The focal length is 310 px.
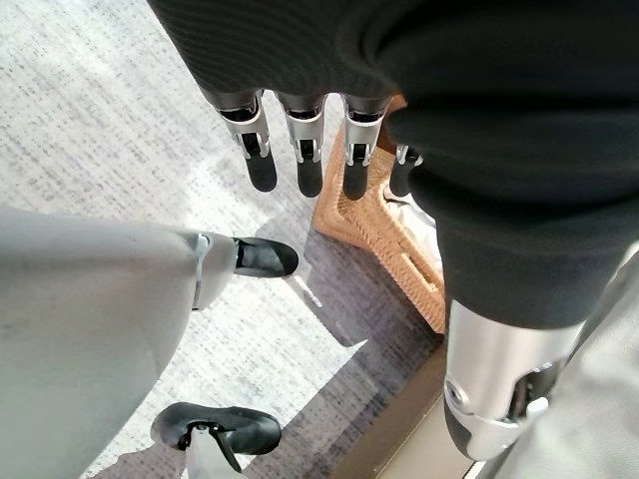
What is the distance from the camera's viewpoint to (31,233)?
4.78 inches

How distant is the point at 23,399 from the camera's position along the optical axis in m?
0.112

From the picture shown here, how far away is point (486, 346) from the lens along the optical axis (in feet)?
0.271

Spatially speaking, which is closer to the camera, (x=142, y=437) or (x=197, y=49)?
(x=197, y=49)

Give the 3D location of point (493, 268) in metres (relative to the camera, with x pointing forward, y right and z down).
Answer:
(0.068, 0.036, 0.002)

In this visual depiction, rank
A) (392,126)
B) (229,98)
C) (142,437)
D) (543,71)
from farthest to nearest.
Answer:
(142,437) → (229,98) → (392,126) → (543,71)

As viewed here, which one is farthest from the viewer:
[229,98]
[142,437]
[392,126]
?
[142,437]

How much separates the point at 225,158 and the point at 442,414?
535 mm

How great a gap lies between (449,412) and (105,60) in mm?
698

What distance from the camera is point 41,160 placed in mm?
482

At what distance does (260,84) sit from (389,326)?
59.0cm

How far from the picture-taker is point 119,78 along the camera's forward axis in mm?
525

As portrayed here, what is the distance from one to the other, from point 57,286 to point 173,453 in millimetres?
500

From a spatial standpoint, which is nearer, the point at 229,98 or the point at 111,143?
the point at 229,98

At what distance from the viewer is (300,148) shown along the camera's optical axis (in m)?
0.165

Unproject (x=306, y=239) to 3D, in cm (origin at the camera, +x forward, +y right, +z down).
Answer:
(58.8, -3.9, -3.5)

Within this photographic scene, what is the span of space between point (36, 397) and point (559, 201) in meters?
0.174

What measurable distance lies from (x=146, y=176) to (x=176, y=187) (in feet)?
0.158

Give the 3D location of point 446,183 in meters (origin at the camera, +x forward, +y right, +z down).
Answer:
(0.067, 0.026, -0.016)

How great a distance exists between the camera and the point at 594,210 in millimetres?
54

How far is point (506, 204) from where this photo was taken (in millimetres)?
60

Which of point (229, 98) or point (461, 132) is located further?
point (229, 98)

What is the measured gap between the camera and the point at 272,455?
0.538 metres
